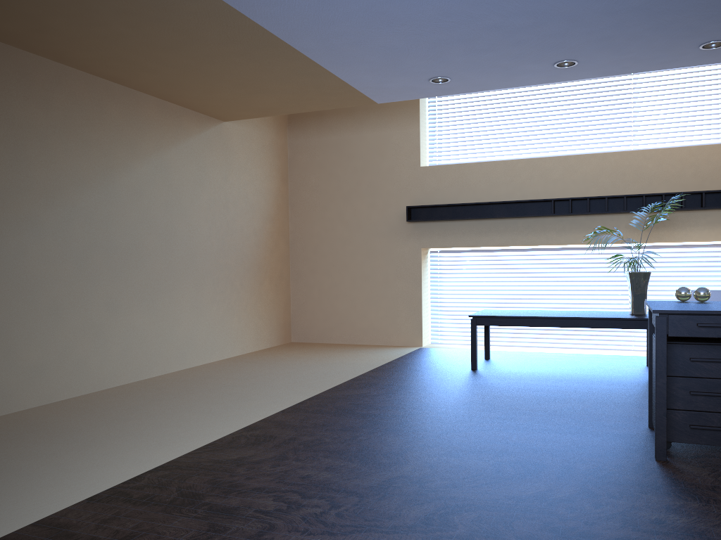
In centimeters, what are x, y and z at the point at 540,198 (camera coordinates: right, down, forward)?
(235, -115, 815)

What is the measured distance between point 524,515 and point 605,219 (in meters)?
5.80

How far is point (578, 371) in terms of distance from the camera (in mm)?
6657

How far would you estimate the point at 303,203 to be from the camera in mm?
9440

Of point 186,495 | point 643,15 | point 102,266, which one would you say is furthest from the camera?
point 102,266

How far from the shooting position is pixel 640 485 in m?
3.27

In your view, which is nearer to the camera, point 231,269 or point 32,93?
point 32,93

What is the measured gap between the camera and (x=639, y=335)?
26.5ft

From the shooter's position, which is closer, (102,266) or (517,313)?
(102,266)

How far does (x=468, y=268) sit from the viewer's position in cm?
889

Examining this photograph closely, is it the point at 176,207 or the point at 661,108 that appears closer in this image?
the point at 176,207

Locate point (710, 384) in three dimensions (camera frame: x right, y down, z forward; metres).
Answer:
(2.09, 0.59, 3.73)

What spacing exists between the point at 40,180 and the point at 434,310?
5.48 metres

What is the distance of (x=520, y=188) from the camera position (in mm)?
8236

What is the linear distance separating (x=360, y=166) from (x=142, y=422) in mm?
5392

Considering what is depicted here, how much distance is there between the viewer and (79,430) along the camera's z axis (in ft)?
14.9

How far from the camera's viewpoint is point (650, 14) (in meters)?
4.68

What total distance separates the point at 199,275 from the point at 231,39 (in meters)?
3.18

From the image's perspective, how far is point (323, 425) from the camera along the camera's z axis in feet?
15.1

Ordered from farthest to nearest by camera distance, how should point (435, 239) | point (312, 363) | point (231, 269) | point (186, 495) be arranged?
point (435, 239) > point (231, 269) > point (312, 363) > point (186, 495)

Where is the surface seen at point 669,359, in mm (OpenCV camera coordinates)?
(1883, 447, 3806)

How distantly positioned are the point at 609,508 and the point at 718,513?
0.48 meters

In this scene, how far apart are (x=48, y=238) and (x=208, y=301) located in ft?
7.93
